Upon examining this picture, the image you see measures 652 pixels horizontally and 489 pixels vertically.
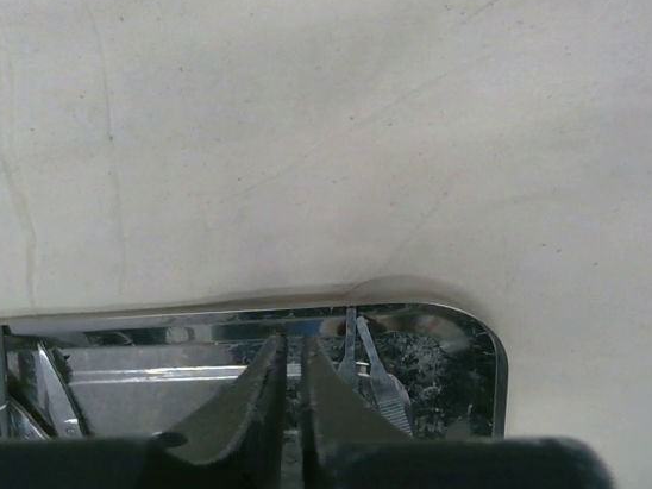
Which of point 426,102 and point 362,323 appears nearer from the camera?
point 426,102

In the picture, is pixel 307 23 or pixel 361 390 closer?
pixel 361 390

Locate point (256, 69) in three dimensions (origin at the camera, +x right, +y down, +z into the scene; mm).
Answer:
(-22, -55, 148)

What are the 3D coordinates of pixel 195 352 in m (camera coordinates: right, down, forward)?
(-0.055, 0.046, 0.193)

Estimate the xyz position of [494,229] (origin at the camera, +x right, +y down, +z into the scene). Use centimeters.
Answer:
(5.9, -0.5, 16.3)

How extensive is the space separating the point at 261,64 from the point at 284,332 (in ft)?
0.325

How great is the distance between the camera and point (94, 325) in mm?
190

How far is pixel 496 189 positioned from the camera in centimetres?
15.7

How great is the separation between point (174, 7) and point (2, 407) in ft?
0.626

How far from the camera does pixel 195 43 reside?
0.481ft

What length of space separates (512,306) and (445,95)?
0.082 m

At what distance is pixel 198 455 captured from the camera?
0.217 feet

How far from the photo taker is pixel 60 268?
0.597 feet

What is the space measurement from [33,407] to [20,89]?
0.144 meters

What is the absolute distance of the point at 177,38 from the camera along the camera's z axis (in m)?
0.146

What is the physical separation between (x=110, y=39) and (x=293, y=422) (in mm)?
164

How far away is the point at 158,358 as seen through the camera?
0.643ft

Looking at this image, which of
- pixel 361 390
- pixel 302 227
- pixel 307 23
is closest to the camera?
pixel 361 390

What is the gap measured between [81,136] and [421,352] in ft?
0.491

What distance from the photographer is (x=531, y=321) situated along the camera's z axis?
17.6 cm

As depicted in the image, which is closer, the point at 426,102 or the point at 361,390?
the point at 361,390

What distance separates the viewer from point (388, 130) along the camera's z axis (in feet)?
0.500

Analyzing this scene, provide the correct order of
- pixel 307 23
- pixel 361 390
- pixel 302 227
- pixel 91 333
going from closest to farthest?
1. pixel 361 390
2. pixel 307 23
3. pixel 302 227
4. pixel 91 333
